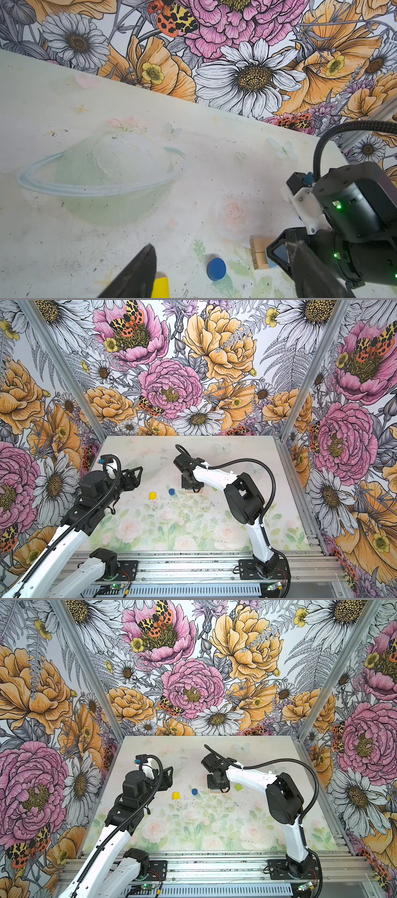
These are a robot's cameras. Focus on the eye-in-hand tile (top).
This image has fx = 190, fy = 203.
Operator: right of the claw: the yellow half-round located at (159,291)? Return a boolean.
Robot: False
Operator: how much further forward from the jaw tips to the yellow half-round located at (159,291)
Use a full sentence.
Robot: The approach depth from the fingertips to the yellow half-round located at (159,291) is about 3.9 in.
